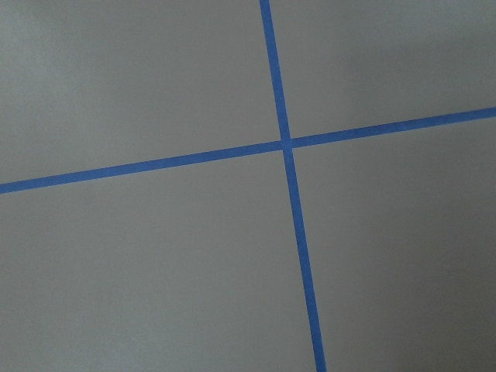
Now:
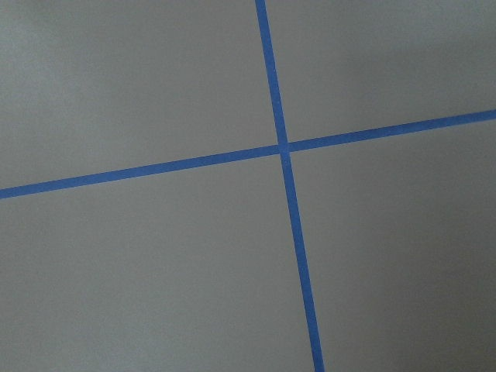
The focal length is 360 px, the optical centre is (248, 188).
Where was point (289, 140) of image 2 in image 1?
[292, 136]
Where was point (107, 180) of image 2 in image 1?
[108, 175]
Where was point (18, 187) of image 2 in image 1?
[19, 182]
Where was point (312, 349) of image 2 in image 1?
[314, 346]
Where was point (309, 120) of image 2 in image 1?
[312, 116]
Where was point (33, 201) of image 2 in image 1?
[34, 196]
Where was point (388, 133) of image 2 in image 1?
[392, 130]
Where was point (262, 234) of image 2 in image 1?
[264, 230]
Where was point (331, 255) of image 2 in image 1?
[333, 252]
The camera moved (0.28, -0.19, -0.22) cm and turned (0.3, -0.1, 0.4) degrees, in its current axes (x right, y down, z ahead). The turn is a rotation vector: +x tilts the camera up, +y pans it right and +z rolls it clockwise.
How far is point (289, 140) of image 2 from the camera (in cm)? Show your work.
Match in image 1: (292, 136)
Lens distortion: small
Without the rotation = (292, 136) rotated by (-0.3, 0.1, -0.4) degrees = (292, 138)
Parallax in x = 292 - 289 = 3 px, too small to triangulate
Depth: about 37.6 cm
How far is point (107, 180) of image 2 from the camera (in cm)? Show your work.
Match in image 1: (108, 175)
Lens distortion: small
Without the rotation = (108, 175) rotated by (-0.3, 0.1, -0.4) degrees = (109, 178)
Parallax in x = 109 - 107 = 2 px, too small to triangulate
Depth: about 38.2 cm
